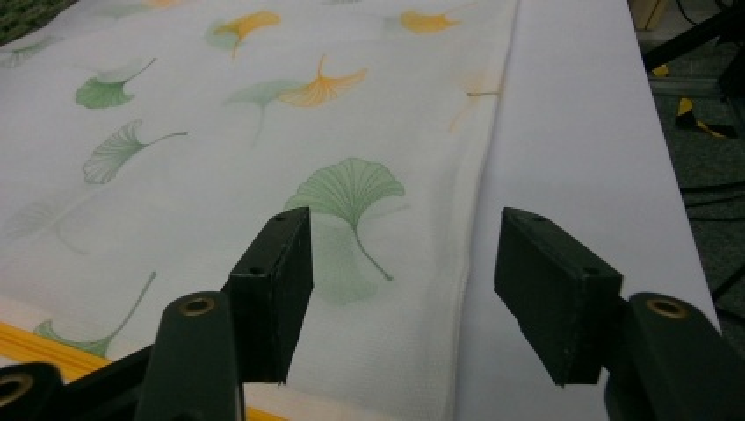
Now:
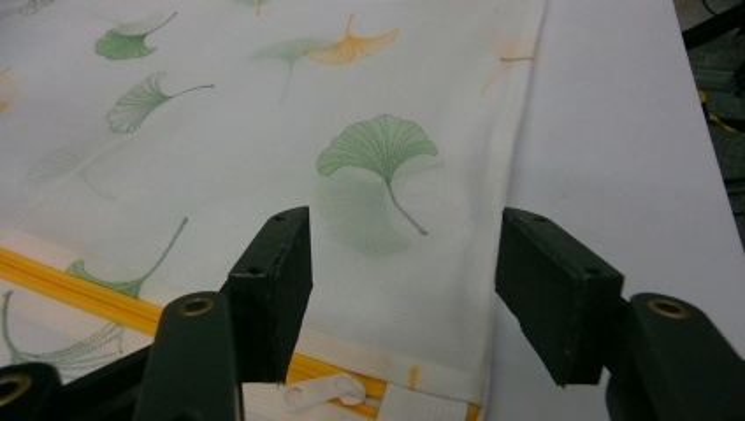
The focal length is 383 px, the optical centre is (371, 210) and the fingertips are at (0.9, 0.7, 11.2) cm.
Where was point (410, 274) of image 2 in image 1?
[374, 322]
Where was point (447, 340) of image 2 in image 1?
[409, 390]
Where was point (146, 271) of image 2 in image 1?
[114, 329]
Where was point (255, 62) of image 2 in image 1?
[229, 106]
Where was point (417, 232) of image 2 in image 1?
[382, 278]
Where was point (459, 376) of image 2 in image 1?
out of view
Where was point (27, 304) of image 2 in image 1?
out of view
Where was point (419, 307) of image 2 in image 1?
[382, 357]
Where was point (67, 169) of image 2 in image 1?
[41, 223]
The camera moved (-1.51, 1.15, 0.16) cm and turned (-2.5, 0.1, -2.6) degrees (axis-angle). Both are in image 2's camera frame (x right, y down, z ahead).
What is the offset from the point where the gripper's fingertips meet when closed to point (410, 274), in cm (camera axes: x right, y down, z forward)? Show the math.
In image 1: (374, 322)
Lens distortion: small
With the camera's turn undone = (374, 322) rotated by (2.5, -0.1, 2.6) degrees = (369, 304)
Disparity in x = 369 − 410 = -41 px
Pixels from centre = 369 − 371 = -2 px
Depth = (focal length × move right − pixels from centre × move ahead) ÷ disparity = (383 × (-1.51) − (-2) × 0.16) ÷ (-41) = (-578.33 − (-0.32)) ÷ (-41) = -578.01 ÷ (-41) = 14.1 cm
Right of the camera = (x − centre x) × depth ÷ focal length = (410 − 371) × 14.1 ÷ 383 = 1.4 cm
Down from the camera = (y − centre y) × depth ÷ focal length = (274 − 210) × 14.1 ÷ 383 = 2.4 cm
From the fingertips = (right, down, depth) − fingertips = (1.4, 2.4, 14.1) − (0.9, 0.7, 11.2) = (0.5, 1.7, 2.9) cm
Would closing now pinch that exact spot? no
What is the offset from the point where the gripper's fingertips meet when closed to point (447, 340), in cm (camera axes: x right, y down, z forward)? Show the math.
In image 1: (409, 390)
Lens distortion: small
With the camera's turn undone = (409, 390) rotated by (2.5, -0.1, 2.6) degrees = (400, 371)
Disparity in x = 400 − 447 = -47 px
Pixels from centre = 400 − 371 = 29 px
Depth = (focal length × move right − pixels from centre × move ahead) ÷ disparity = (383 × (-1.51) − 29 × 0.16) ÷ (-47) = (-578.33 − 4.64) ÷ (-47) = -582.97 ÷ (-47) = 12.4 cm
Right of the camera = (x − centre x) × depth ÷ focal length = (447 − 371) × 12.4 ÷ 383 = 2.5 cm
Down from the camera = (y − centre y) × depth ÷ focal length = (340 − 210) × 12.4 ÷ 383 = 4.2 cm
From the fingertips = (right, down, depth) − fingertips = (2.5, 4.2, 12.4) − (0.9, 0.7, 11.2) = (1.6, 3.5, 1.2) cm
Would closing now pinch that exact spot? no
